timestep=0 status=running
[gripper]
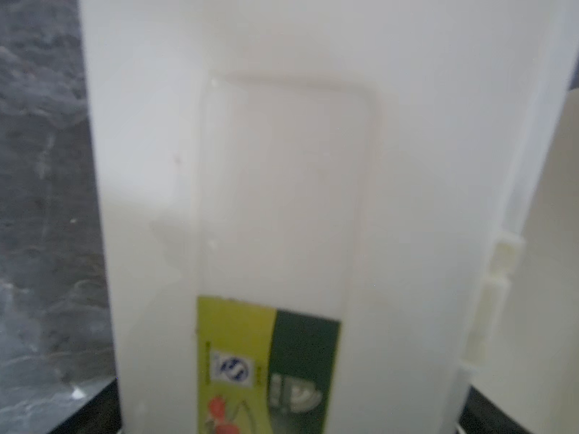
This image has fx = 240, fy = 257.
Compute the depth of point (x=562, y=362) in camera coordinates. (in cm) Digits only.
9.9
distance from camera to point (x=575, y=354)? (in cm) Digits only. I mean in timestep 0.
9.6
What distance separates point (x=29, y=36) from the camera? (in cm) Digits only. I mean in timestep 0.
6.4
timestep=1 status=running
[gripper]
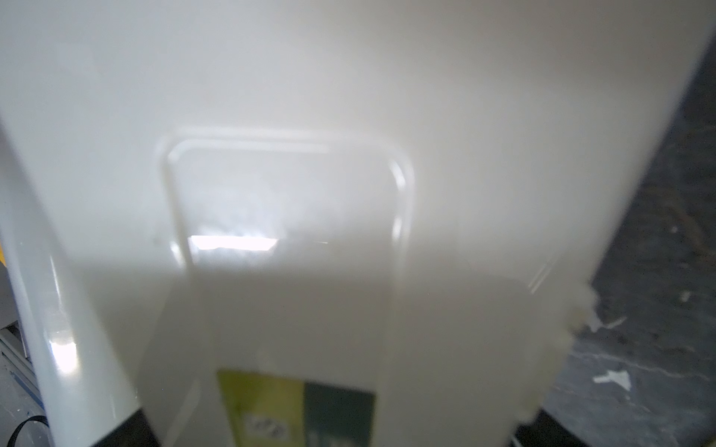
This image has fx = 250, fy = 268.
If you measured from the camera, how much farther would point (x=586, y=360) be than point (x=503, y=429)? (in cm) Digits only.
5.4
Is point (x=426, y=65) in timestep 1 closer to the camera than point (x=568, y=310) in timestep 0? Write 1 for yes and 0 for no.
1
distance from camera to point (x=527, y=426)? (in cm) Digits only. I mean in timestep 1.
6.3
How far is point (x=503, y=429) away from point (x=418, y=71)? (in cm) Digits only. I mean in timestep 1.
6.1
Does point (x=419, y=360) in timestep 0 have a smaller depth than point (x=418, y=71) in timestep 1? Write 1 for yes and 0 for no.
0
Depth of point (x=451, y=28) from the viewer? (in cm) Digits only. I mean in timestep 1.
2.7
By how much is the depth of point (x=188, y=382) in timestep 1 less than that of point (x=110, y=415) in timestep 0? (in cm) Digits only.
2.1
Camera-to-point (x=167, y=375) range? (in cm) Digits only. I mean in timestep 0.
5.8
